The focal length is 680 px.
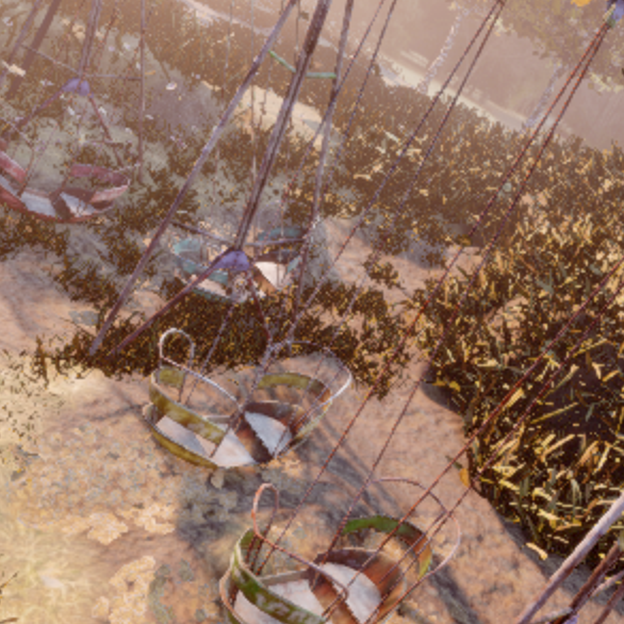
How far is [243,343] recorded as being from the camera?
33.7ft

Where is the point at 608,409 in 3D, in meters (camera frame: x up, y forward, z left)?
(-1.71, 11.06, -5.17)

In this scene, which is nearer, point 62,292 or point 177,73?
point 62,292

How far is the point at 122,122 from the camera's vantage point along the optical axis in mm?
17865

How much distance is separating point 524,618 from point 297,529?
3.69 m

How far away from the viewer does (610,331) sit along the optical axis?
11479 mm

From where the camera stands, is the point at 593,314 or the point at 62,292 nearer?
the point at 62,292

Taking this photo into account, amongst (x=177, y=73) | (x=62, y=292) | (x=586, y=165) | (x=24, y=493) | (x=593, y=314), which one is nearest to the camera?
(x=24, y=493)

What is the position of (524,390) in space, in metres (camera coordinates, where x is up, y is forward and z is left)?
(-1.37, 11.20, -3.70)

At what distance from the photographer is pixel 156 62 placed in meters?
20.5

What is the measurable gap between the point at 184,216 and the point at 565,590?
10.1m

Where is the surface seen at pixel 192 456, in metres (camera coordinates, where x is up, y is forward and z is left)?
(-1.62, 7.70, 1.24)

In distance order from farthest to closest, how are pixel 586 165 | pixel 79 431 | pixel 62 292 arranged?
1. pixel 586 165
2. pixel 62 292
3. pixel 79 431

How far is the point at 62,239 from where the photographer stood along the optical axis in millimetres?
11734

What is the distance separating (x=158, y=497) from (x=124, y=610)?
5.78ft

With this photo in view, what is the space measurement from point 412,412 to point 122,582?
5.60 meters

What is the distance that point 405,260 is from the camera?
17491 mm

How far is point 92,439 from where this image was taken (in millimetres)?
7923

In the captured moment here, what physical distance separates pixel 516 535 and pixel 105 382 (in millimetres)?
5714

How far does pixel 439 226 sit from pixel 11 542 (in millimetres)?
14344

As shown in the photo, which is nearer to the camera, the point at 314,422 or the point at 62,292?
the point at 314,422

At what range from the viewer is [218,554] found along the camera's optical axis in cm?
714

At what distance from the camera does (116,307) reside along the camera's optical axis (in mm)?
8776
